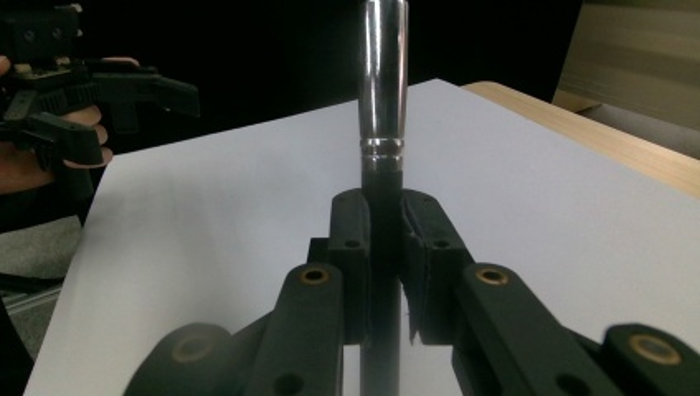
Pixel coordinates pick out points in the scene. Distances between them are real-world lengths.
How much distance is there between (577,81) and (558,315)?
160.7 cm

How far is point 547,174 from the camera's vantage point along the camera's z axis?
34.1 cm

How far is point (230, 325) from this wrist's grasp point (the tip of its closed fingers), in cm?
17.1

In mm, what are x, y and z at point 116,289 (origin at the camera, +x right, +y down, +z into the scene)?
(-179, 70, 273)

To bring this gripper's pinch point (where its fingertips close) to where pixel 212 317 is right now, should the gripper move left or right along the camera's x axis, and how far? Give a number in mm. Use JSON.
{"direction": "left", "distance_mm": 103}

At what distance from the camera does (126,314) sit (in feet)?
0.829

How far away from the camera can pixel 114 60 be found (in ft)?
0.960

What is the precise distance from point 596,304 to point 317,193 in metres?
0.238

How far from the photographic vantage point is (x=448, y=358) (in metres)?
0.205

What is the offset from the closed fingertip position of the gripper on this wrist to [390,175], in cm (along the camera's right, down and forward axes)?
(0.1, -1.4, -2.4)

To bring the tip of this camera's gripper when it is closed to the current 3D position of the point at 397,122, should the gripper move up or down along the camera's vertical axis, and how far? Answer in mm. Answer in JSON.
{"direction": "up", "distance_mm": 27}

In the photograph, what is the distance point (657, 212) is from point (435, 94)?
31.9 centimetres

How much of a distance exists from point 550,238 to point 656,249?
6.8cm

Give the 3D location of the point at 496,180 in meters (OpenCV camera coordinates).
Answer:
(0.140, -0.017, 0.339)

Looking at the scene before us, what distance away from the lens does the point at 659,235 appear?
26.4 cm

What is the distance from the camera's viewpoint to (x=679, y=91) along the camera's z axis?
1.175 m

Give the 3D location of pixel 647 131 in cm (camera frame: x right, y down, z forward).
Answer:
(119.2, -26.7, 141.4)

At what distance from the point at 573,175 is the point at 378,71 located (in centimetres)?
32.0

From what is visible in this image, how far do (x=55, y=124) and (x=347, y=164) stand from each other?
0.829 ft

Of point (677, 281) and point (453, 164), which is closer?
point (677, 281)

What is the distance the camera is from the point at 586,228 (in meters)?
0.277

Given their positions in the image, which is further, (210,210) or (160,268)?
(210,210)

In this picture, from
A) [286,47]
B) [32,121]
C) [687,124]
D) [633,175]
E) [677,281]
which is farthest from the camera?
[687,124]

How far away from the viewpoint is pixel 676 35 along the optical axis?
114.1cm

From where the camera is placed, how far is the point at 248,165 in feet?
1.351

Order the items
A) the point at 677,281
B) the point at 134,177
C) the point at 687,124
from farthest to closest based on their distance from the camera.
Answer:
the point at 687,124
the point at 134,177
the point at 677,281

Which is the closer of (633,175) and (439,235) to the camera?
(439,235)
